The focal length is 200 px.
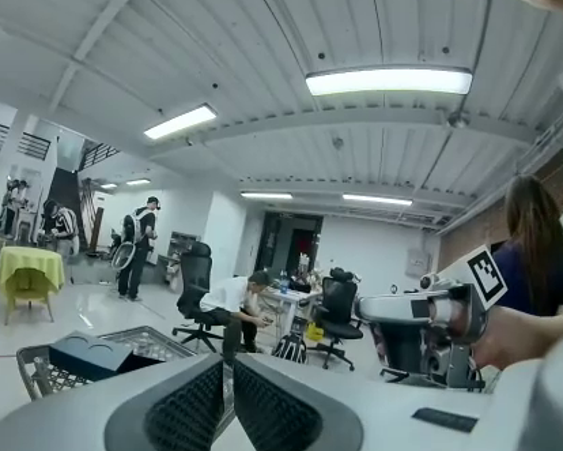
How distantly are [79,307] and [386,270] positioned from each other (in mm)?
6040

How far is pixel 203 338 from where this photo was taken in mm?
1851

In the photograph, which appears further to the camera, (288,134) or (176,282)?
(176,282)

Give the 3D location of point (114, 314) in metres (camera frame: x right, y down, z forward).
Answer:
(-2.086, 1.109, 1.901)

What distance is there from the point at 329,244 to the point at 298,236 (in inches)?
32.99

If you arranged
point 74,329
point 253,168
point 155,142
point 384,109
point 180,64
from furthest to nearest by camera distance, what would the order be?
point 253,168, point 155,142, point 384,109, point 180,64, point 74,329

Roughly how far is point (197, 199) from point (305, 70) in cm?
345.3

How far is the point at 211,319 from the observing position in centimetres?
173.2

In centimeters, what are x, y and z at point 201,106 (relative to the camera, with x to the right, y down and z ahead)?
(-73.4, -121.3, 183.9)

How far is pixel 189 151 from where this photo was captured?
368.5cm

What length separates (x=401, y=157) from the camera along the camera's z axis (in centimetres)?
288.2

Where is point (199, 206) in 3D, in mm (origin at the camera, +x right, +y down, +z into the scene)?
(-1797, -456, 4309)

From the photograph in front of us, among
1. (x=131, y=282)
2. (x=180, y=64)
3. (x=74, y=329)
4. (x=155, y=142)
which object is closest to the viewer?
(x=74, y=329)

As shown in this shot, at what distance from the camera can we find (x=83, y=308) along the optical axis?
1664 mm

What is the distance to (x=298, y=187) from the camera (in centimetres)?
443.9

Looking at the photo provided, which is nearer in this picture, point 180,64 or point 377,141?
point 180,64

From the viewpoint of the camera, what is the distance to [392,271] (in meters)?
4.875

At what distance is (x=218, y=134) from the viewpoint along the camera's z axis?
285.1cm

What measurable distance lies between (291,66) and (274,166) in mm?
2334

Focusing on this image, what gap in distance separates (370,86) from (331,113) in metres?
0.864

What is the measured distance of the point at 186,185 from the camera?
14.802 feet

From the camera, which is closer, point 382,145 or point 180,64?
point 180,64

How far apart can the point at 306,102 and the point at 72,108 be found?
11.676 feet
